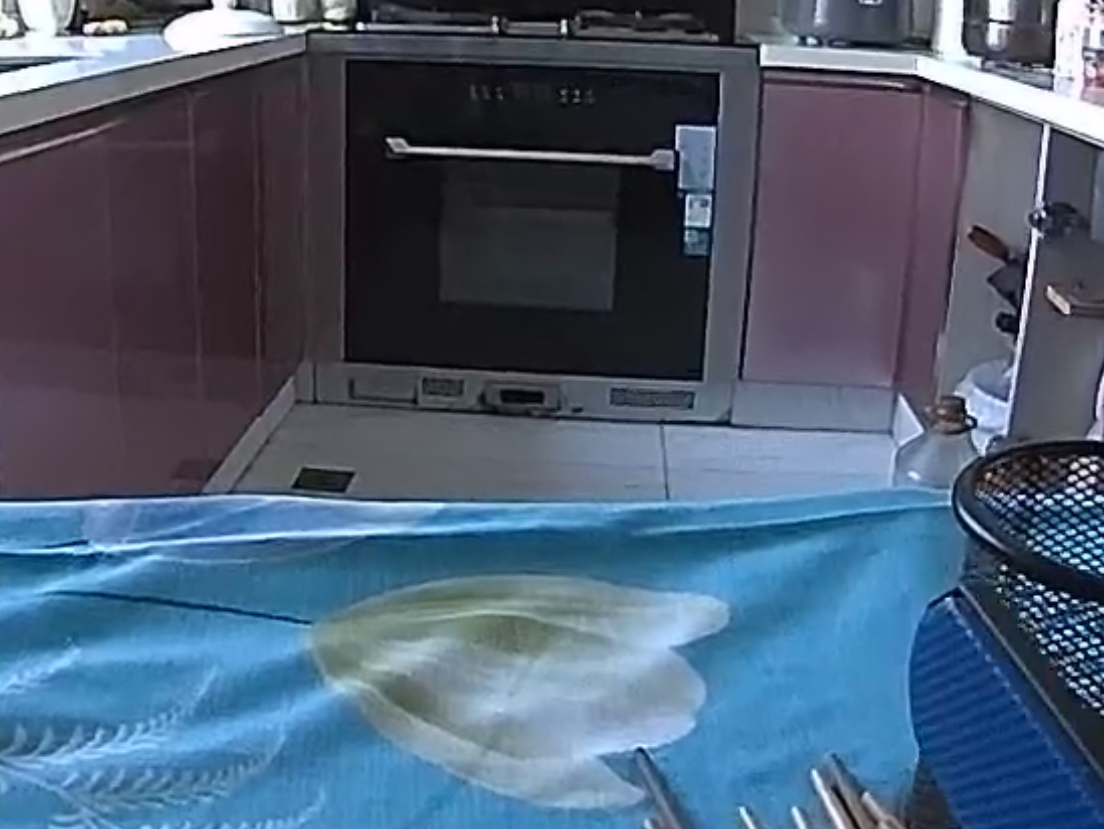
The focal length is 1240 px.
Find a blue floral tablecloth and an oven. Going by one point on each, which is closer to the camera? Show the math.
Blue floral tablecloth: pixel (117, 727), depth ≈ 32.7 cm
Oven: pixel (529, 214), depth ≈ 251.7 cm
Depths: 32.7 < 251.7
Answer: blue floral tablecloth
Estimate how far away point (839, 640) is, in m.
0.375
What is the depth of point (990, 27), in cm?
205.7
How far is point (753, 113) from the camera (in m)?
2.390
